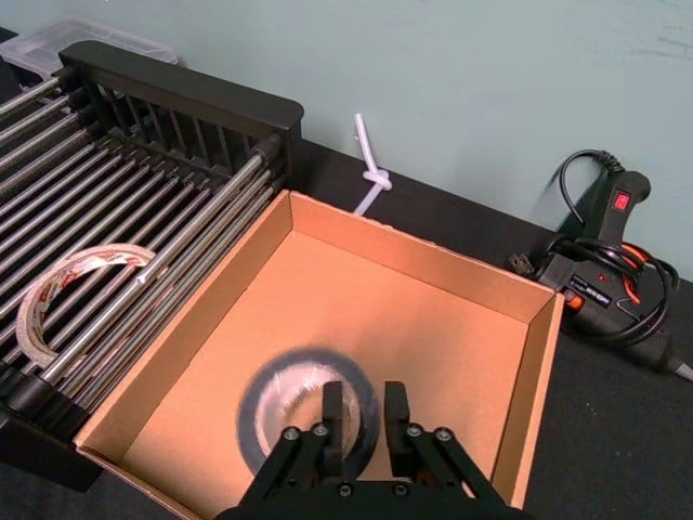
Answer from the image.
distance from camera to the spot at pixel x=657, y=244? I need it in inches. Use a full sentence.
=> In this image, the depth of the spot at pixel x=657, y=244 is roughly 12.6 in.
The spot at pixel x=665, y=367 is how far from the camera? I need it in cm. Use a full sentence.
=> The spot at pixel x=665, y=367 is at a depth of 26.1 cm.
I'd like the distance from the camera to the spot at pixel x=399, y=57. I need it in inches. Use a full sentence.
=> Seen from the camera, the spot at pixel x=399, y=57 lies at a depth of 12.6 in.
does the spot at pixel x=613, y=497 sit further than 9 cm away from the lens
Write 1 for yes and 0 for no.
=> 1
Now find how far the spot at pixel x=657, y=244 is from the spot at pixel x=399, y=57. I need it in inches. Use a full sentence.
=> From the spot at pixel x=399, y=57 to the spot at pixel x=657, y=244 it is 9.5 in.
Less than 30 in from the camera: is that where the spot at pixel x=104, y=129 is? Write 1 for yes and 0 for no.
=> 1
